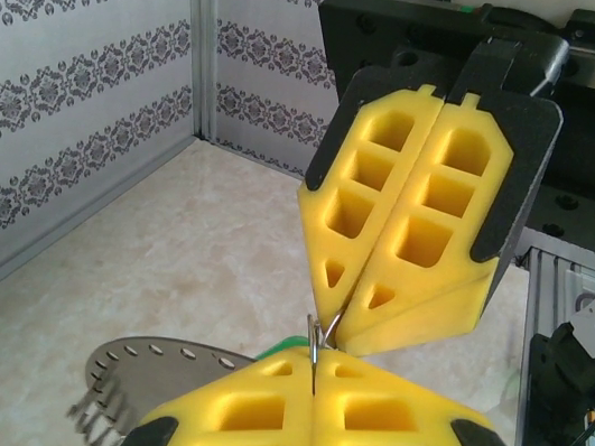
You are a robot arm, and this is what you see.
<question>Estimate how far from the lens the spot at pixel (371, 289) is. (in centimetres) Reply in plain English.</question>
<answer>In this image, the depth of the spot at pixel (371, 289) is roughly 10.1 centimetres.</answer>
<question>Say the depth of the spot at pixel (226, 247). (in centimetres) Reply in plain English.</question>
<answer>The distance from the camera to the spot at pixel (226, 247) is 72.8 centimetres.</answer>
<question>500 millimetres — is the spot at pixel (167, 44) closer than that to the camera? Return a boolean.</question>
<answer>false</answer>
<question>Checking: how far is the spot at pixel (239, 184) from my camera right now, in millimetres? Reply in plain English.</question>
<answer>The depth of the spot at pixel (239, 184) is 858 millimetres.</answer>
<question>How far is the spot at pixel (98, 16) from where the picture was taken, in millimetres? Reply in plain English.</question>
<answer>From the lens, the spot at pixel (98, 16) is about 655 millimetres away.</answer>
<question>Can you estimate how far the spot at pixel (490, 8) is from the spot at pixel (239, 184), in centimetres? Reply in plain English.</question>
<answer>The segment joining the spot at pixel (239, 184) and the spot at pixel (490, 8) has a length of 75.8 centimetres.</answer>
